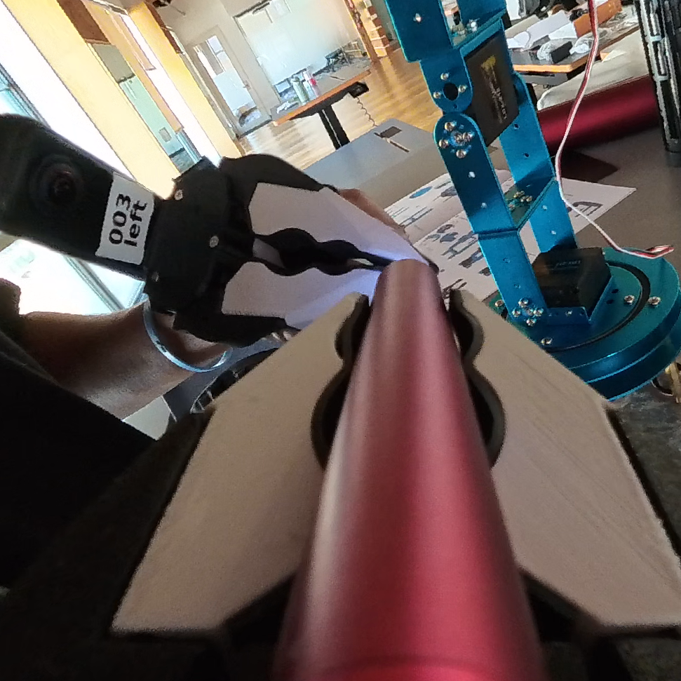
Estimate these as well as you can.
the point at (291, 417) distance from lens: 9.4 cm
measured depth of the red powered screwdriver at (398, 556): 5.5 cm
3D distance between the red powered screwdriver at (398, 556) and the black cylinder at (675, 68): 59.9 cm
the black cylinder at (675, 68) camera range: 49.1 cm
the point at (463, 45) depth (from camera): 24.6 cm
